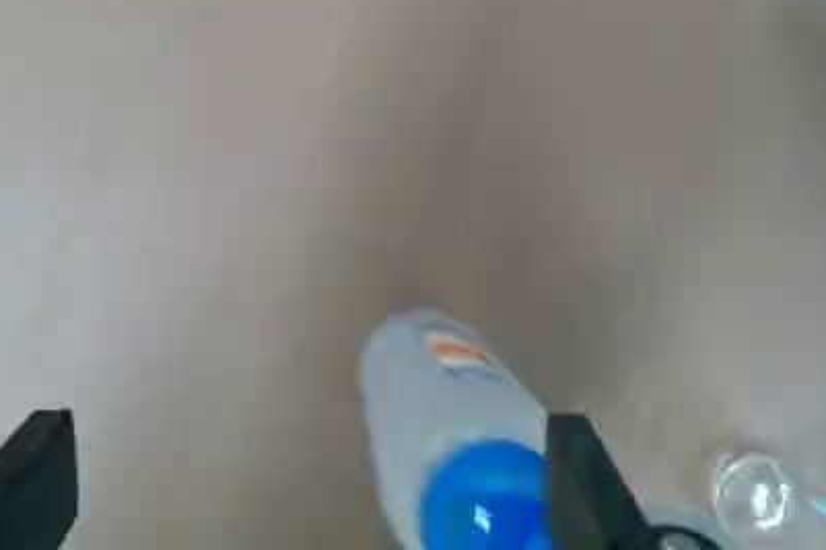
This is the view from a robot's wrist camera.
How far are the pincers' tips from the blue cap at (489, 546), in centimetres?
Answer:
About 19.9 centimetres.
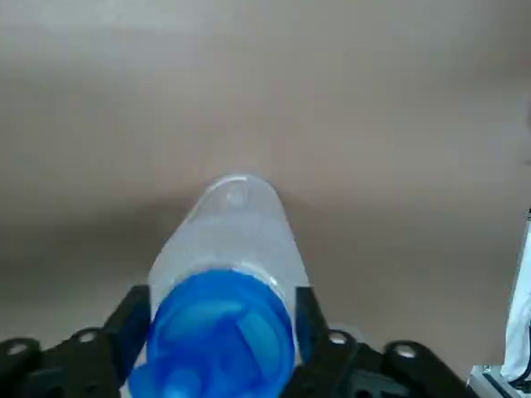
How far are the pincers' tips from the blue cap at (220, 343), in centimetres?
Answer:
About 2.5 centimetres.
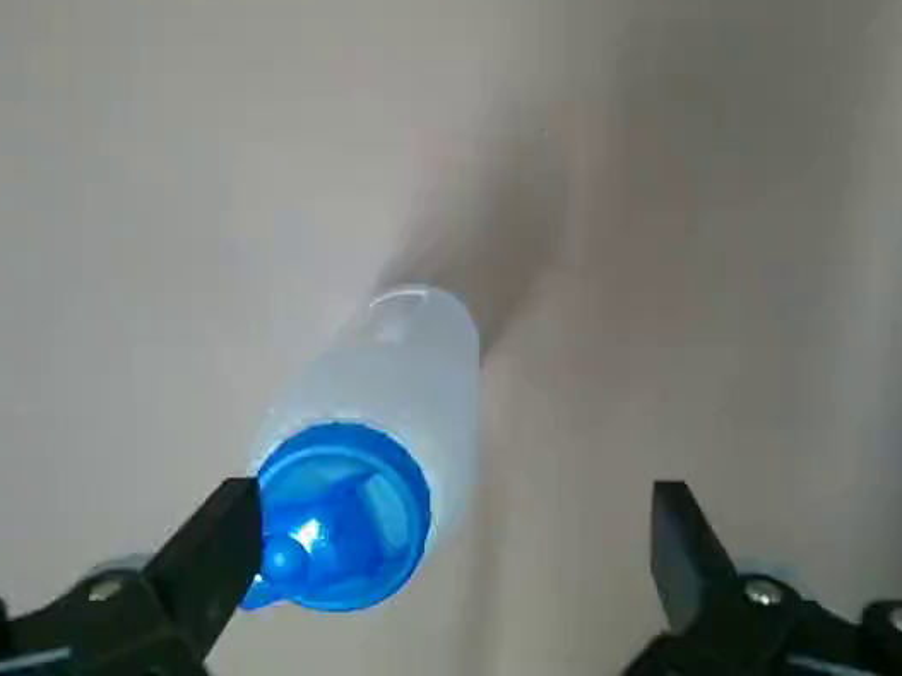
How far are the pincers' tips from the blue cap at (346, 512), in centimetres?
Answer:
About 6.9 centimetres.
